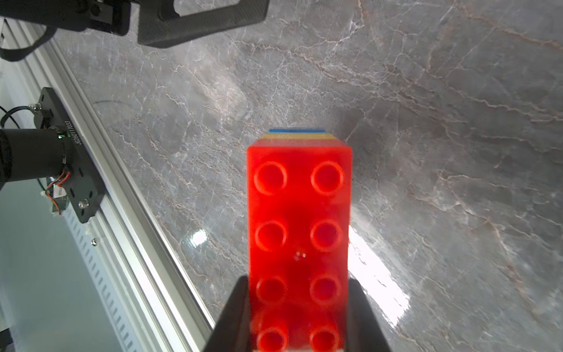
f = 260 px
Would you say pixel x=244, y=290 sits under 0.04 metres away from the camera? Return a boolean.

False

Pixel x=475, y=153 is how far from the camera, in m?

0.144

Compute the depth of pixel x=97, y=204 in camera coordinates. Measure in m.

0.369

